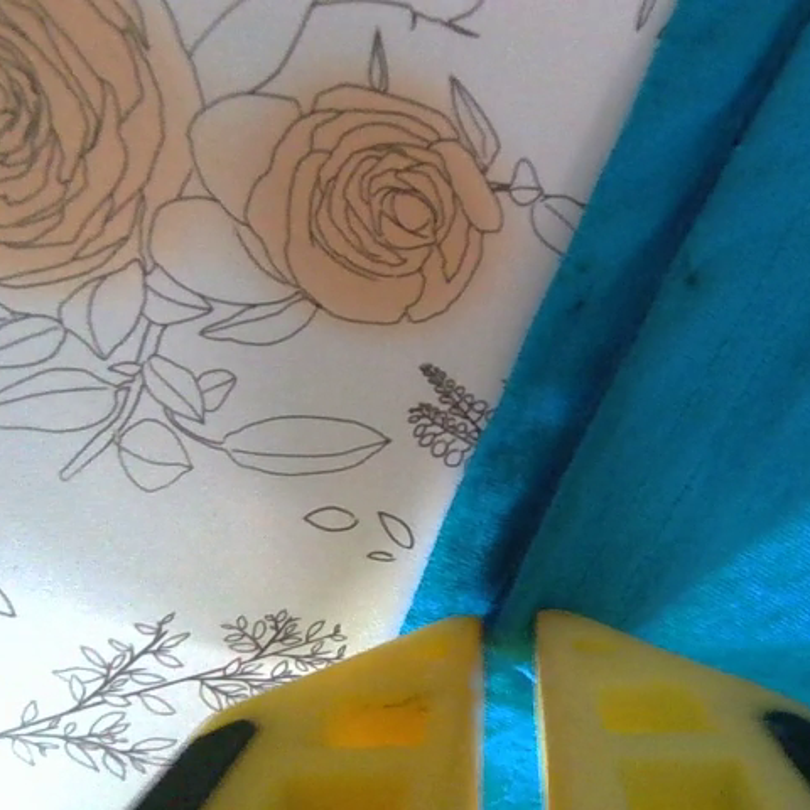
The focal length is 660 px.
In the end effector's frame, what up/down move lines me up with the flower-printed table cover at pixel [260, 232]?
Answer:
Move 5.7 centimetres up.
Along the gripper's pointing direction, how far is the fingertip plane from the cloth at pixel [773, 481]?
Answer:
0.6 centimetres in the pointing direction.
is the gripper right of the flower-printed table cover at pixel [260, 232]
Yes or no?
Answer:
Yes.
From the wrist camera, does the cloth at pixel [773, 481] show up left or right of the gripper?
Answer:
It's right for the cloth at pixel [773, 481].
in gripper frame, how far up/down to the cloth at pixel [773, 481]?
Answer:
You'd move 2.4 centimetres up.
